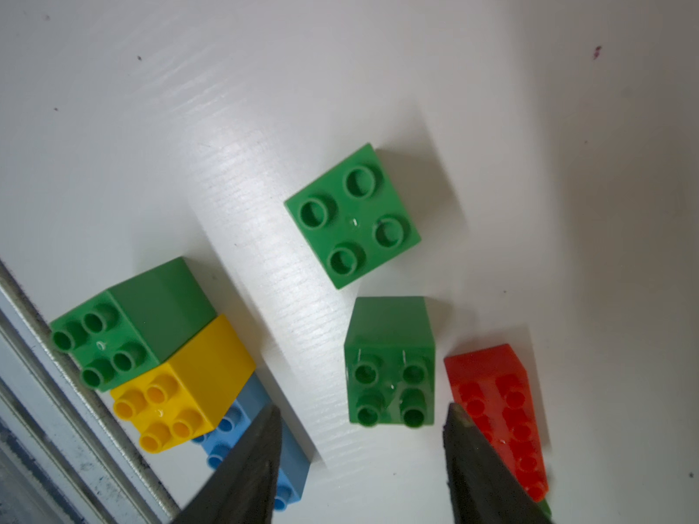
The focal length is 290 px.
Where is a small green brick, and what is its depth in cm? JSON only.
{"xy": [388, 346], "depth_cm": 10.3}
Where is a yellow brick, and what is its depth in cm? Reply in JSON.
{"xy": [176, 401], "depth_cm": 11.5}
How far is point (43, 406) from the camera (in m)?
0.16
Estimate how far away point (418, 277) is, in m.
0.13
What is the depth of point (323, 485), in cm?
17.0
